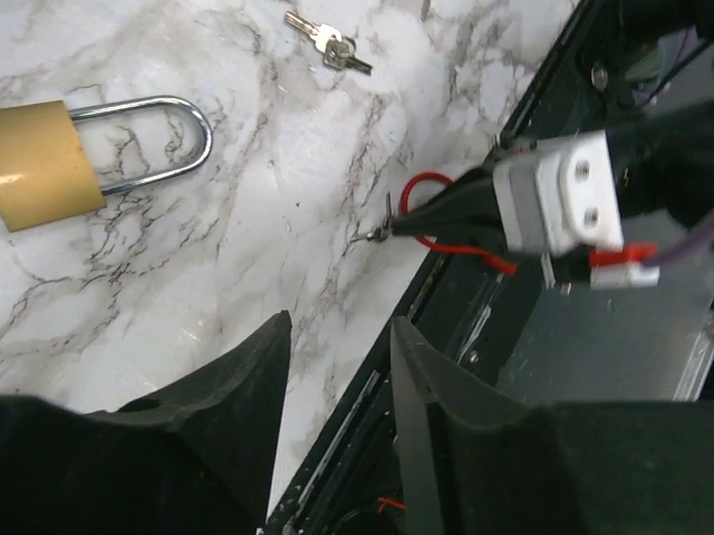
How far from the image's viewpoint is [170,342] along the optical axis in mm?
271

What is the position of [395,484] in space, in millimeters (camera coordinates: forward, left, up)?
(368, -30, -179)

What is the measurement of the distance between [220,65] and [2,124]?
0.120 meters

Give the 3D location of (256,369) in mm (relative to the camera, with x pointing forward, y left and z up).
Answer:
(96, 23, -21)

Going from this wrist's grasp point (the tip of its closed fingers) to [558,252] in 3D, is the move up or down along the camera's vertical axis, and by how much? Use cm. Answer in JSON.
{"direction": "up", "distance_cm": 2.7}

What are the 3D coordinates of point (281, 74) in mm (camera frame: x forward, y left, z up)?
(292, 53, 134)

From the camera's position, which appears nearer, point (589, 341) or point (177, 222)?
point (177, 222)

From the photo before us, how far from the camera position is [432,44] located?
0.356m

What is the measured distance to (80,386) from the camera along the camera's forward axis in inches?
9.72

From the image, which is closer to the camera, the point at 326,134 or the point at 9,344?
the point at 9,344

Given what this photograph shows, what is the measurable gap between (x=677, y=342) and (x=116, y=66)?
2.509 ft

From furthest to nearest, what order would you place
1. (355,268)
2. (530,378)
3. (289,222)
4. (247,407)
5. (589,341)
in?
1. (589,341)
2. (530,378)
3. (355,268)
4. (289,222)
5. (247,407)

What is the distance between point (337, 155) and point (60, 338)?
209 millimetres

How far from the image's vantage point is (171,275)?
26.7cm

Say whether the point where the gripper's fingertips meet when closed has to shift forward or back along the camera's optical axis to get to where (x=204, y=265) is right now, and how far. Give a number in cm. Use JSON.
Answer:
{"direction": "forward", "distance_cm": 12.8}

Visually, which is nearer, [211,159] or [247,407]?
[247,407]

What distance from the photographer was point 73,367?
0.244 m

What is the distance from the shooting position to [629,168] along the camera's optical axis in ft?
0.788

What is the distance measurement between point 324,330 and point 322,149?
132 millimetres

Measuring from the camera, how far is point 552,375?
0.484m

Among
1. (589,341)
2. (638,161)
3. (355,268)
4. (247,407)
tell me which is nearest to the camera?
(247,407)

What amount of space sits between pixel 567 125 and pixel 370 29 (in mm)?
250

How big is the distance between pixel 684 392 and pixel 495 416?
2.592ft

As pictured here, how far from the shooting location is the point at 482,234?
0.266m

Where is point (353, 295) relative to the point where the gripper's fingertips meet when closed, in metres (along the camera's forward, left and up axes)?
(0.189, -0.001, 0.001)

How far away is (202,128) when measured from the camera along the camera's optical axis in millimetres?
259

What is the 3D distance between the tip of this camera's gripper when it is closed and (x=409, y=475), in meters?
0.066
